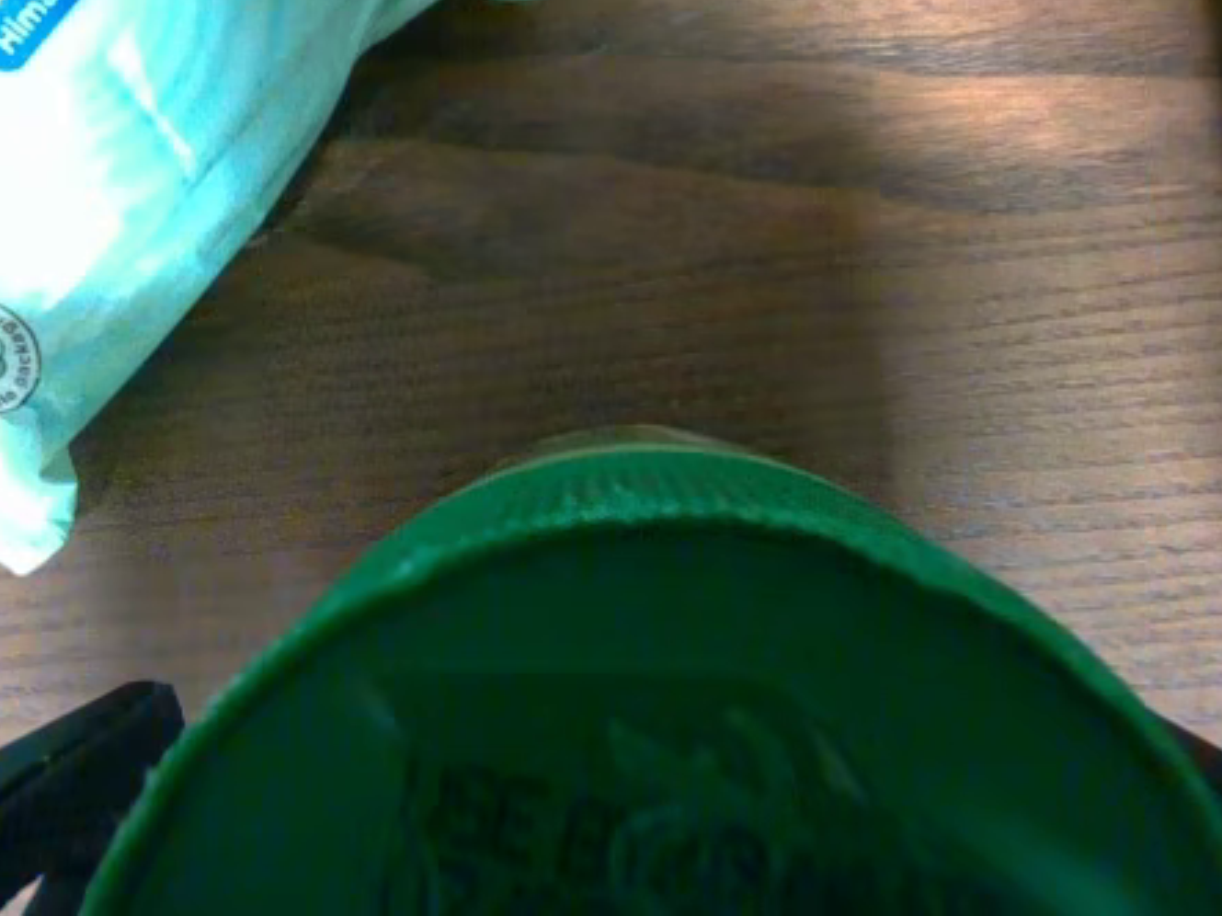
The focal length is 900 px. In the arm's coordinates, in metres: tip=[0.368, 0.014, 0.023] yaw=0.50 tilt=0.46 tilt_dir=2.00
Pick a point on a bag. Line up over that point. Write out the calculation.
Bag: pixel (42, 89)
Going straight down, the gripper lands at: (607, 657)
Error right in the image: about -0.059 m
Error up in the image: about 0.067 m
Image right, in the arm's axes = (cos(yaw), sin(yaw)) = (cos(0.50), sin(0.50)) = (0.878, 0.479)
Image up, in the arm's axes = (-sin(yaw), cos(yaw)) = (-0.479, 0.878)
Move = error right * image right + error up * image up = -0.059 * (0.878, 0.479) + 0.067 * (-0.479, 0.878) = (-0.084, 0.031) m
New position = tip + move = (0.368, 0.014) + (-0.084, 0.031) = (0.284, 0.045) m
Length of the move = sqrt((-0.084)^2 + 0.031^2) = 0.090 m
Lined up already (within 0.02 m)? 0.090 >= 0.02, so no
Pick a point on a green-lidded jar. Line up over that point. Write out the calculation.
Green-lidded jar: pixel (655, 693)
Going straight down, the gripper lands at: (607, 657)
Error right in the image: about 0.002 m
Error up in the image: about 0.016 m (measured parallel to the ground, though from here the point appears below the landing spot)
Image right, in the arm's axes = (cos(yaw), sin(yaw)) = (cos(0.50), sin(0.50)) = (0.878, 0.479)
Image up, in the arm's axes = (-sin(yaw), cos(yaw)) = (-0.479, 0.878)
Move = error right * image right + error up * image up = 0.002 * (0.878, 0.479) + 0.016 * (-0.479, 0.878) = (-0.006, 0.015) m
New position = tip + move = (0.368, 0.014) + (-0.006, 0.015) = (0.362, 0.029) m
Length of the move = sqrt((-0.006)^2 + 0.015^2) = 0.016 m
Lined up already (within 0.02 m)? 0.016 < 0.02, so yes
